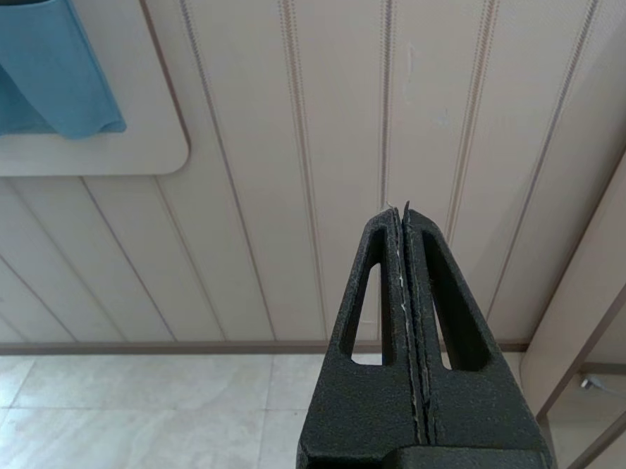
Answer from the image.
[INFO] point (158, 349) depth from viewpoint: 1153 mm.
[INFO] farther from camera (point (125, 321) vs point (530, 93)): Point (125, 321).
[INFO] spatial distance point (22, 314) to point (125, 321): 220 mm.
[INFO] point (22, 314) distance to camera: 1086 mm.
